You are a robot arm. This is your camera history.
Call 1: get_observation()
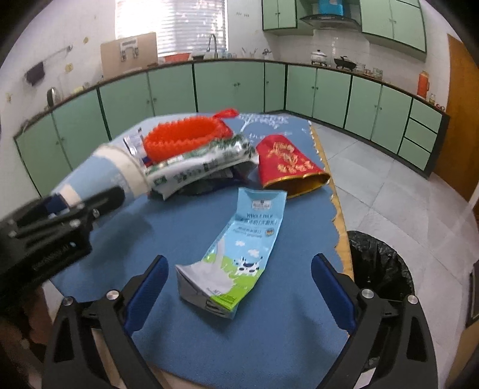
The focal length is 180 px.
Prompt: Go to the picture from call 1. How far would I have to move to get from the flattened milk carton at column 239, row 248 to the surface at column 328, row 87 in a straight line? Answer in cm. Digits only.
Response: 236.2

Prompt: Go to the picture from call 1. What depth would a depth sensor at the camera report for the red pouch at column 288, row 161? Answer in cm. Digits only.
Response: 20.7

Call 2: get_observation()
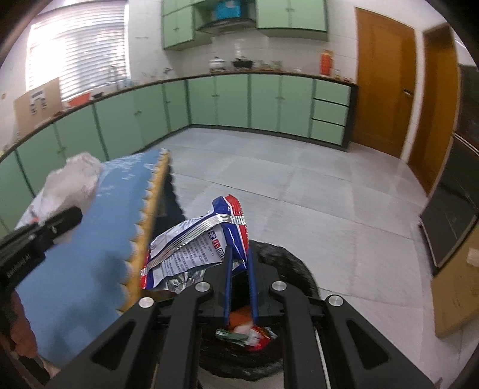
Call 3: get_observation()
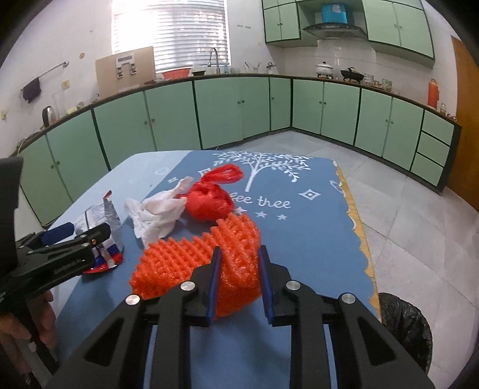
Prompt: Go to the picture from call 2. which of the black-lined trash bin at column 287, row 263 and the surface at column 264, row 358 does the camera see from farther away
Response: black-lined trash bin at column 287, row 263

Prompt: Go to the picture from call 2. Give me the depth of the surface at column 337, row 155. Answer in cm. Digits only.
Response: 169.9

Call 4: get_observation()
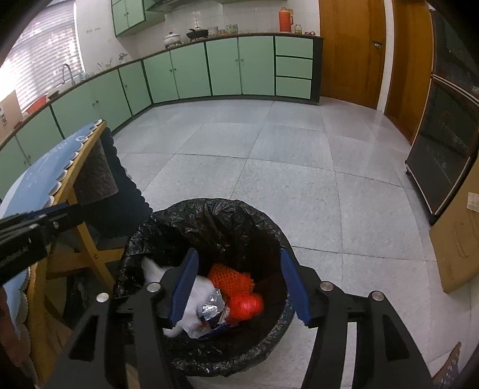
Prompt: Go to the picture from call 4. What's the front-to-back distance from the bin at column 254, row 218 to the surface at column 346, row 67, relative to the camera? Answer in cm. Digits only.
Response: 118.9

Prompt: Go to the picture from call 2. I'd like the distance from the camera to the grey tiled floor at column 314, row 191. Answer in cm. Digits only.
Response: 119.3

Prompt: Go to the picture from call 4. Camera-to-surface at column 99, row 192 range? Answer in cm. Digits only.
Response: 49.2

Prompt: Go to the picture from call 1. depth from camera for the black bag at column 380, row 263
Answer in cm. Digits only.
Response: 36.4

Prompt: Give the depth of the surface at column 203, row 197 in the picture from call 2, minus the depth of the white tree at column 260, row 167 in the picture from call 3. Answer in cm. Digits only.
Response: 83.2

